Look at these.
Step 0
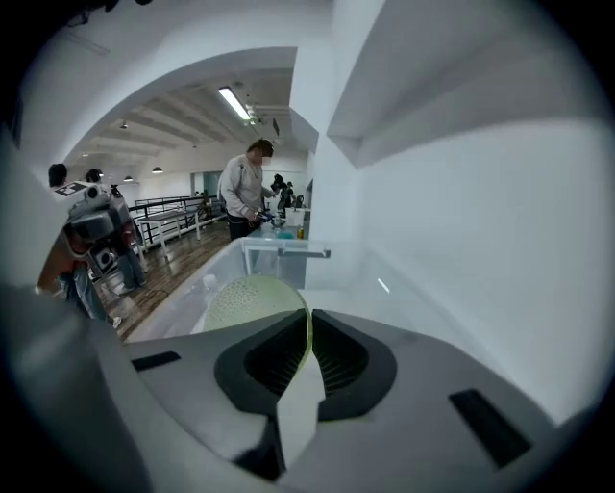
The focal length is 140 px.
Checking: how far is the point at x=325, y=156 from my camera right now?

60.3 centimetres

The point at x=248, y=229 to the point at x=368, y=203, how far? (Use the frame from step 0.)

143.7 centimetres

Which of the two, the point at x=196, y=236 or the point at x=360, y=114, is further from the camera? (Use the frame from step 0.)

the point at x=196, y=236

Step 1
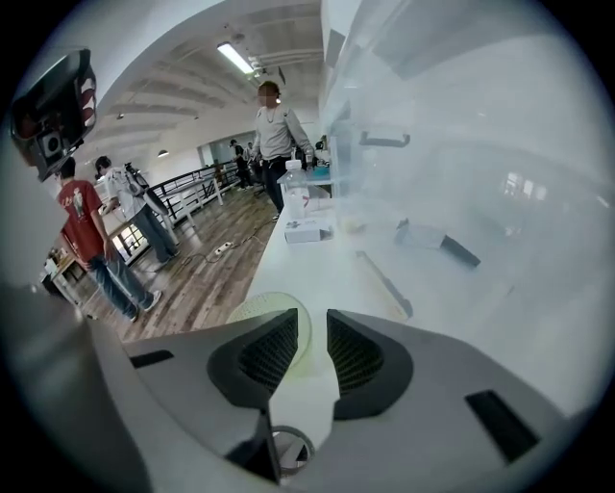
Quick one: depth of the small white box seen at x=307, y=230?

34.3 centimetres

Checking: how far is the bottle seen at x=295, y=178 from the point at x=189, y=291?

155.2 centimetres

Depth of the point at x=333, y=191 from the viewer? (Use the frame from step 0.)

65.8 centimetres

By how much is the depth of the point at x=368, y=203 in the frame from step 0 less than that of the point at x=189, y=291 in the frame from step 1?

64.4 centimetres

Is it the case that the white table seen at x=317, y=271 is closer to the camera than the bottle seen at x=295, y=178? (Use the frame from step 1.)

yes

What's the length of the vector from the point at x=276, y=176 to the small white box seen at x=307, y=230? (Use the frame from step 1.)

138.9 centimetres

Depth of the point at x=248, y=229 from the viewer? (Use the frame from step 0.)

161.5 centimetres

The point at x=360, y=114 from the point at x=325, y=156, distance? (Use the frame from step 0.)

25.4 centimetres

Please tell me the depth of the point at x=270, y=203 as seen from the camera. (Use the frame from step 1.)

292.3 centimetres

